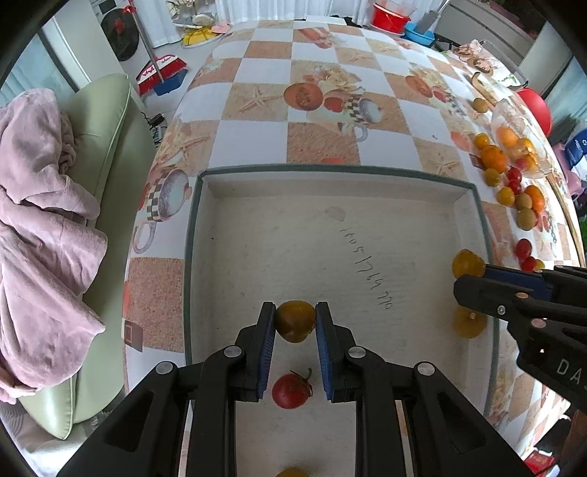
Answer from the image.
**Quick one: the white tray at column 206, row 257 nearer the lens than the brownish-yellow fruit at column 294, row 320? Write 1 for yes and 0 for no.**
0

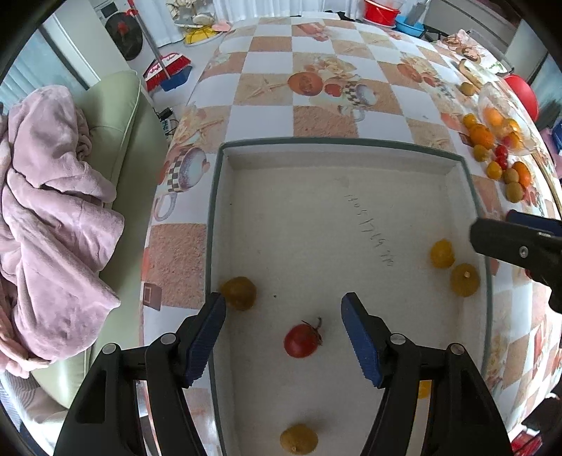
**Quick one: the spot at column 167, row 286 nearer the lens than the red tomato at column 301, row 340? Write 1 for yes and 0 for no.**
0

